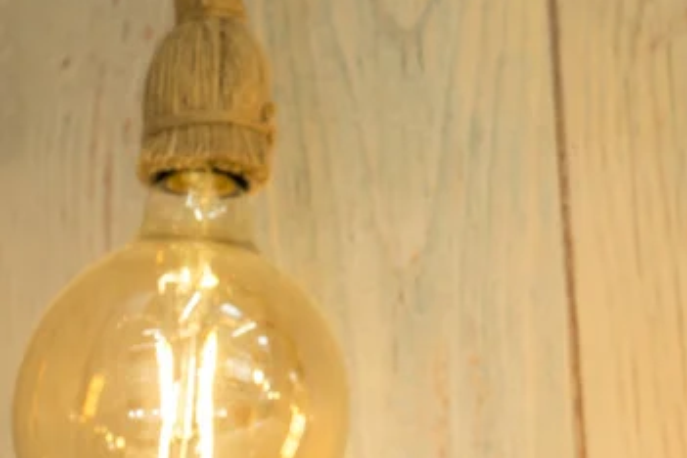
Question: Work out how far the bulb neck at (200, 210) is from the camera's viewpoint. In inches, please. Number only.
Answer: 32.6

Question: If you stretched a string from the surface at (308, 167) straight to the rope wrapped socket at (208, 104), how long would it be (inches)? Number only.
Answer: 9.1

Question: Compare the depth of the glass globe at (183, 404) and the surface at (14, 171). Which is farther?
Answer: surface at (14, 171)

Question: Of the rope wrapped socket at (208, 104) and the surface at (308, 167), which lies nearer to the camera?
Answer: rope wrapped socket at (208, 104)

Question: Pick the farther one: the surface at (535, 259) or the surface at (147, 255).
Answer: surface at (535, 259)

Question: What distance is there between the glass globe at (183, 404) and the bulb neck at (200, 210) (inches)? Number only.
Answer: 3.1

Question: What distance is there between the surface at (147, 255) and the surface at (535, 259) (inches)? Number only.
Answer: 10.3

